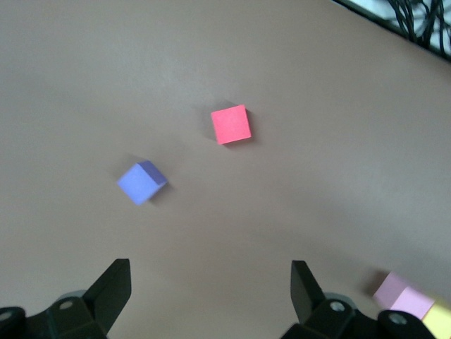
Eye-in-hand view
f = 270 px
Q: Which way in the image should the pink block at column 230, row 123 be dragged so it ends up nearer the yellow block at column 437, row 319, right or left?
A: right
Q: An arm moving in from the image's right side grabs the first object it reaches horizontally. Which is it, the yellow block at column 437, row 319 or the pink block at column 230, row 123?
A: the yellow block
